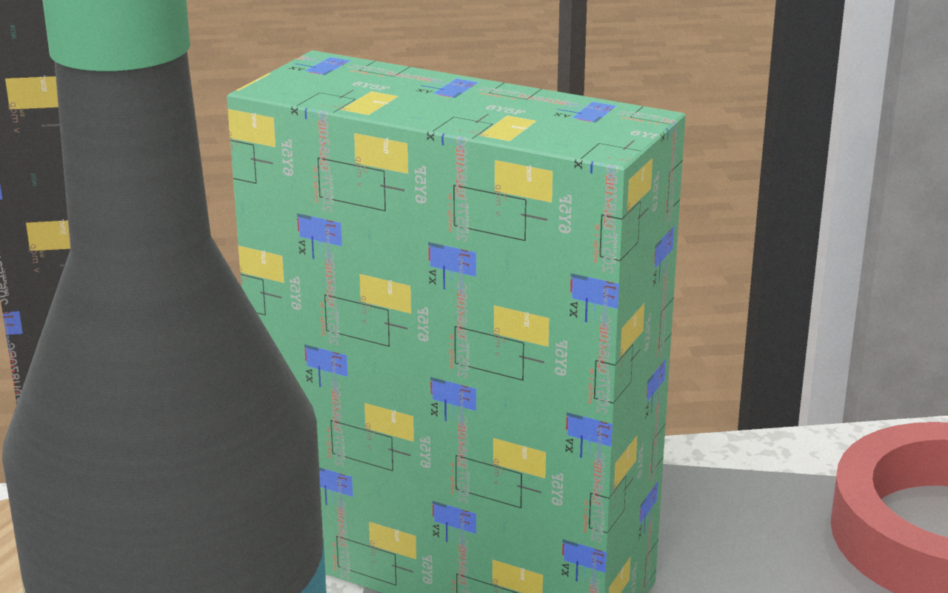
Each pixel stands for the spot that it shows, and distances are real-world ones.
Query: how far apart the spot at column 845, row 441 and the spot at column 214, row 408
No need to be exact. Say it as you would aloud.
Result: Seventeen inches
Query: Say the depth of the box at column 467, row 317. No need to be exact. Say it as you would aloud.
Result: Twenty-two inches
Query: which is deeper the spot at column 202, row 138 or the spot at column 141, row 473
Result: The spot at column 202, row 138
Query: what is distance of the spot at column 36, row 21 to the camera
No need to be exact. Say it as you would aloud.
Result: Seventy-one inches
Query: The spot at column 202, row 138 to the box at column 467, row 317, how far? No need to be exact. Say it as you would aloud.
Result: One hundred twenty-five inches
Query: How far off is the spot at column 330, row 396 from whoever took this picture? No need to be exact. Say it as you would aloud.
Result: Twenty-three inches
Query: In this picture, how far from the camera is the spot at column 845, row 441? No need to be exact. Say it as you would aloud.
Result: Twenty-nine inches
